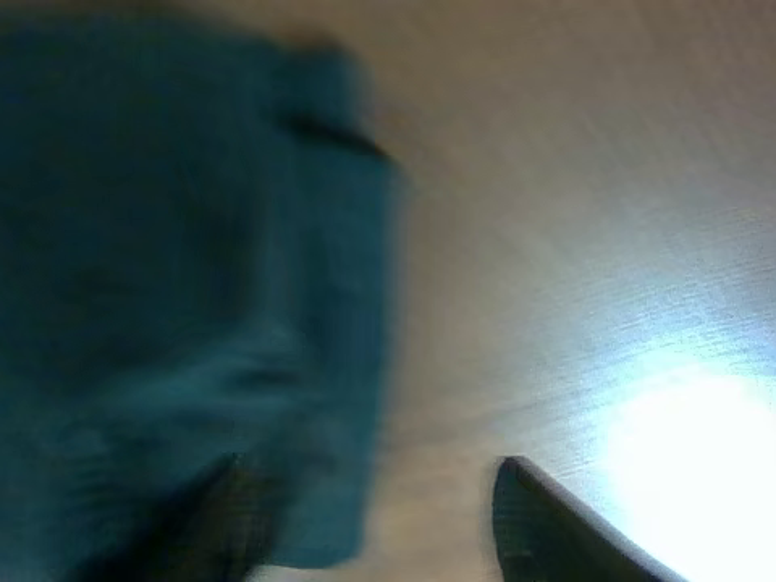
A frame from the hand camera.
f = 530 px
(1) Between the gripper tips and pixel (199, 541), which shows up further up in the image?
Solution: the gripper tips
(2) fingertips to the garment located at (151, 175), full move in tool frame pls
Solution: left: 88 millimetres / up: 26 millimetres / forward: 136 millimetres
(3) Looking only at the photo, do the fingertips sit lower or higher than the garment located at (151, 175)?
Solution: lower
